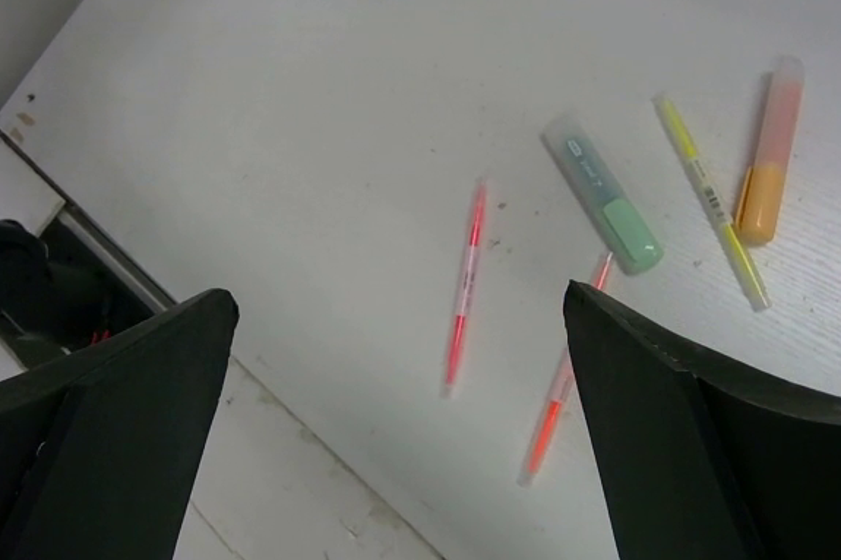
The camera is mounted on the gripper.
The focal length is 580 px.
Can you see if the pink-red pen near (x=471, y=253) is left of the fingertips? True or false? False
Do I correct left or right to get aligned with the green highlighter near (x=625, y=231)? Right
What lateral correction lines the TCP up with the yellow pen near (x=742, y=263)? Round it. Right: 20cm
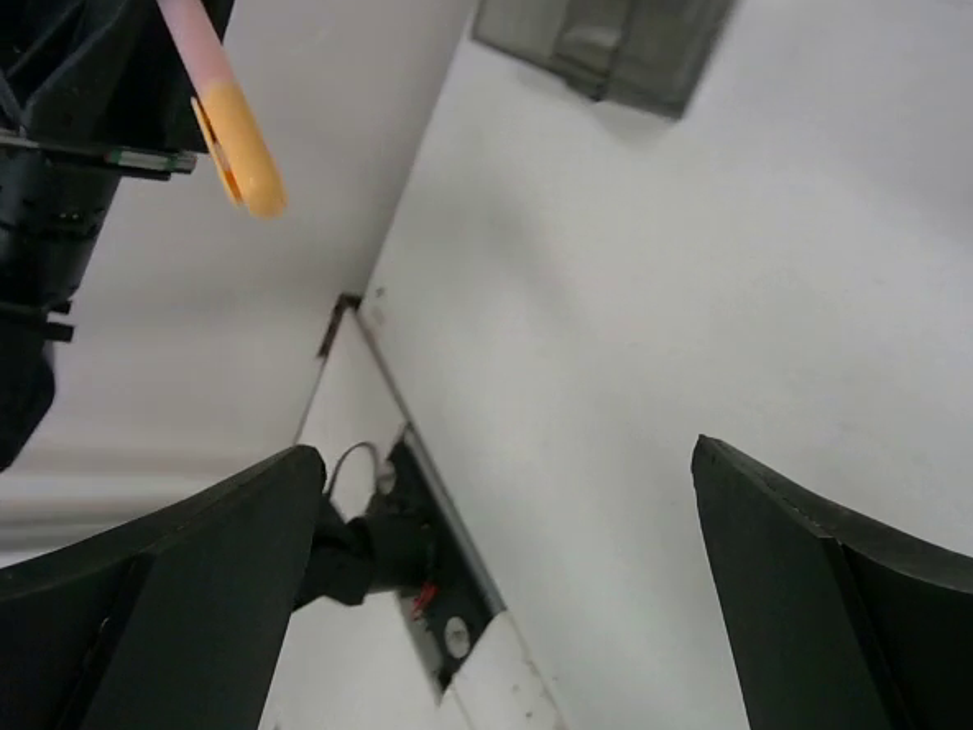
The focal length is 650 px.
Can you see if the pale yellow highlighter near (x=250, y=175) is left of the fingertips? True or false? True
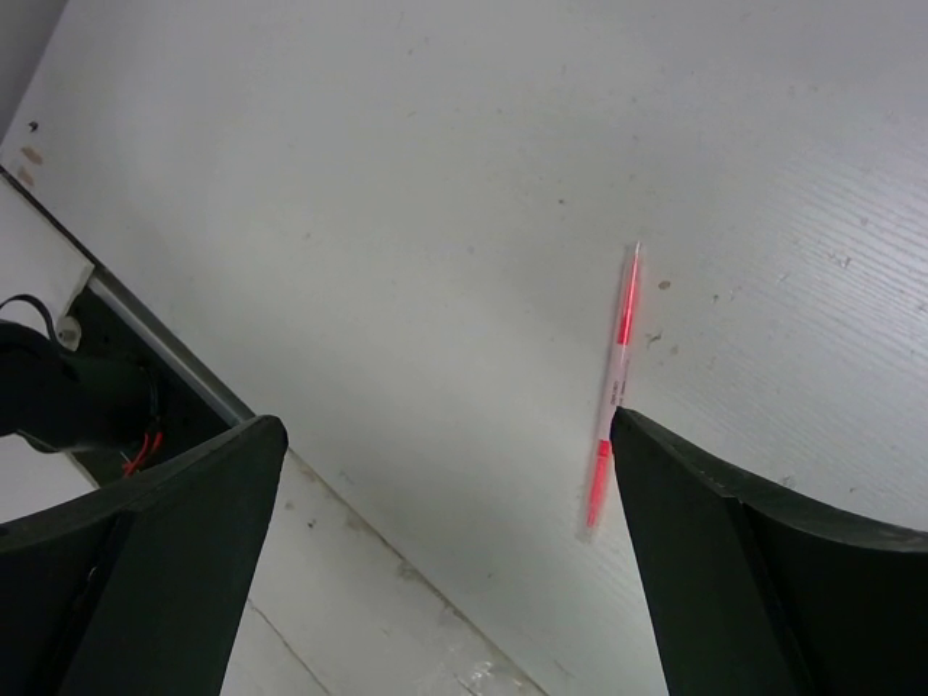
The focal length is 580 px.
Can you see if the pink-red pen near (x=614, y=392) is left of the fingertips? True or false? False
